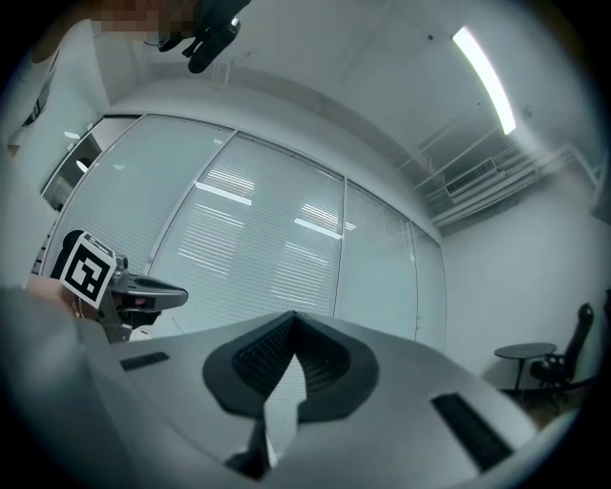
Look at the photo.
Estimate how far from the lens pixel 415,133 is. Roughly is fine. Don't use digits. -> one hundred thirty centimetres
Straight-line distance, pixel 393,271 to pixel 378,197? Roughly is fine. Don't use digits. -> seventy-seven centimetres
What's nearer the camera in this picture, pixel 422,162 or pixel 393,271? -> pixel 393,271
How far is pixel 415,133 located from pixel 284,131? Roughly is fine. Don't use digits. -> one hundred sixty-nine centimetres
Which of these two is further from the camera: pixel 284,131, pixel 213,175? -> pixel 284,131
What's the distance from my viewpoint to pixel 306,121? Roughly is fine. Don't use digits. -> one hundred thirty-eight centimetres
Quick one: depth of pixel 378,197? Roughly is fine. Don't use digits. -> one hundred thirty-seven centimetres
